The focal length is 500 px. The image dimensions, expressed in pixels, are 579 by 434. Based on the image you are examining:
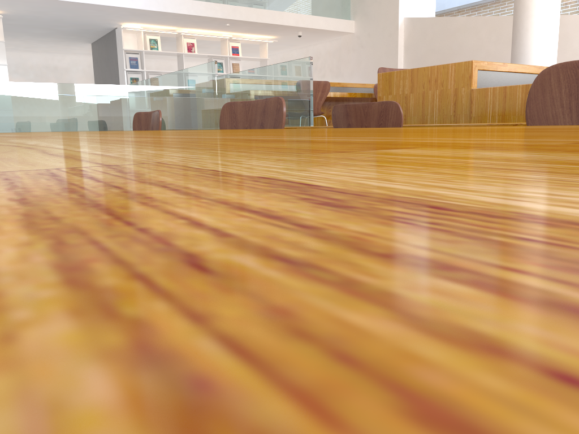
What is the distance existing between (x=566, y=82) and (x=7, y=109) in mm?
2609

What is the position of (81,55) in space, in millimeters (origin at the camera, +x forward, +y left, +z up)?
(11674, 4838, 3772)

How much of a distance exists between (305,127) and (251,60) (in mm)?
7974

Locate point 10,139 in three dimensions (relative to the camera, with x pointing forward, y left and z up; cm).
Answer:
(27, 15, 4)

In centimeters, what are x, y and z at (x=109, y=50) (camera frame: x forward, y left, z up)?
(910, 326, 303)

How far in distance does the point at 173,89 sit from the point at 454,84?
3.94 m

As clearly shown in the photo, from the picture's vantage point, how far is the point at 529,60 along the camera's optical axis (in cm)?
499

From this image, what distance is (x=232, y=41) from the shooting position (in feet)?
31.6

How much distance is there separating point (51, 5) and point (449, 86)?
248 inches

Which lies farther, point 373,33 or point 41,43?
point 41,43

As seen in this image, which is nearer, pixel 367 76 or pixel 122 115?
pixel 122 115

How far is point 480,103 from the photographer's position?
277 centimetres

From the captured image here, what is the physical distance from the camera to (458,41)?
779cm

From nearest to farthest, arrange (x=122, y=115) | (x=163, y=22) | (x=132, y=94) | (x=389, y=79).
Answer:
1. (x=122, y=115)
2. (x=389, y=79)
3. (x=132, y=94)
4. (x=163, y=22)

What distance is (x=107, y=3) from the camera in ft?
23.2

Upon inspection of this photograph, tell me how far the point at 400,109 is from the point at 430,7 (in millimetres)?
7685

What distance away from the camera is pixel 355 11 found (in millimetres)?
9454

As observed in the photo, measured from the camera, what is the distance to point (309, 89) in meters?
3.74

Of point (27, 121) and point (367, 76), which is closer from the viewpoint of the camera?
point (27, 121)

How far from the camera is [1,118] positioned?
253cm

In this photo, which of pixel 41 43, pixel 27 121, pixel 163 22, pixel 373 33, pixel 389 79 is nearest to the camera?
pixel 27 121

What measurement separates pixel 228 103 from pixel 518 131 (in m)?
1.48

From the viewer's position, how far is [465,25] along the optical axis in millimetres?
7673
